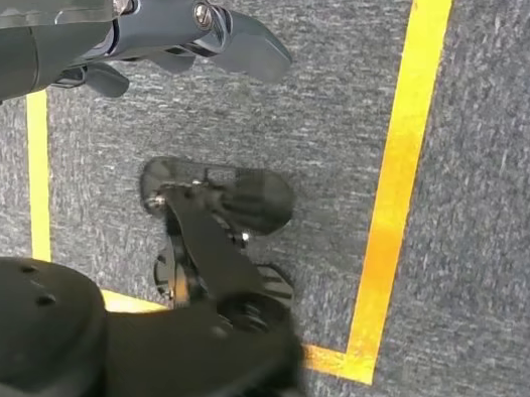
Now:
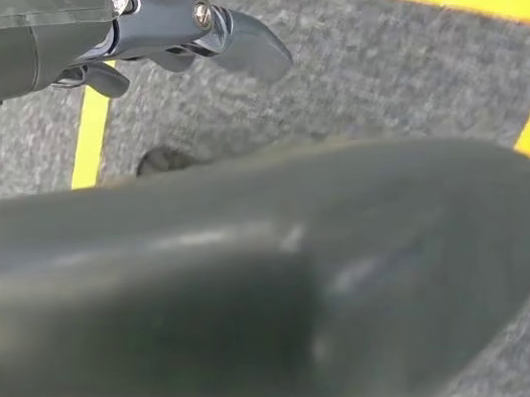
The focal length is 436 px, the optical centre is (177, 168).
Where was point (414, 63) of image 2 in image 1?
[287, 31]
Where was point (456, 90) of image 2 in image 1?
[330, 47]
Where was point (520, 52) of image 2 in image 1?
[376, 2]
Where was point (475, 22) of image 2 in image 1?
out of view
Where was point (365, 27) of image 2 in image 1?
[239, 7]
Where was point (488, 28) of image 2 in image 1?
out of view
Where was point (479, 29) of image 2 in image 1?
out of view
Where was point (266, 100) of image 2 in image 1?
[173, 90]
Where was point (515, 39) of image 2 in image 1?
out of view
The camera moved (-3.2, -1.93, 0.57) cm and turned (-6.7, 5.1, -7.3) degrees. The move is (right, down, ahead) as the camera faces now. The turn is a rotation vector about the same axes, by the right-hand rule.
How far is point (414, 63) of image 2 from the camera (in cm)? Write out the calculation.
Match in image 1: (287, 31)
Lens distortion: small
Corrected for the turn = (287, 31) rotated by (6.7, -5.1, 7.3) degrees = (270, -11)
Parallax in x = 270 - 414 = -144 px
Pixels from centre = 270 - 177 = 93 px
Depth = (focal length * move right - pixels from centre * move ahead) / parallax = (436 * (-3.2) - 93 * 0.57) / (-144) = (-1395.2 - 53.01) / (-144) = -1448.21 / (-144) = 10.1 cm
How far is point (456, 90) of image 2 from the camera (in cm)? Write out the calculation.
Match in image 1: (330, 47)
Lens distortion: small
Corrected for the turn = (330, 47) rotated by (6.7, -5.1, 7.3) degrees = (310, 13)
Parallax in x = 310 - 456 = -146 px
Pixels from centre = 310 - 177 = 133 px
Depth = (focal length * move right - pixels from centre * move ahead) / parallax = (436 * (-3.2) - 133 * 0.57) / (-146) = (-1395.2 - 75.81) / (-146) = -1471.01 / (-146) = 10.1 cm
